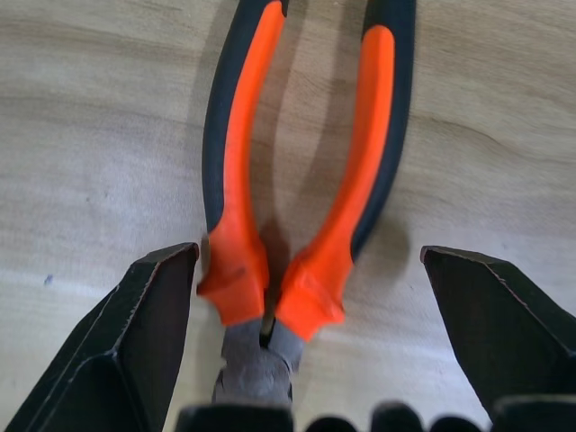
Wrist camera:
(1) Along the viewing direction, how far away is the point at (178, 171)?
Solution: 107 millimetres
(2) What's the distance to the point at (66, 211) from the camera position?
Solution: 108 millimetres
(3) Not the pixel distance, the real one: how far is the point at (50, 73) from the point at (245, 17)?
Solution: 61 millimetres
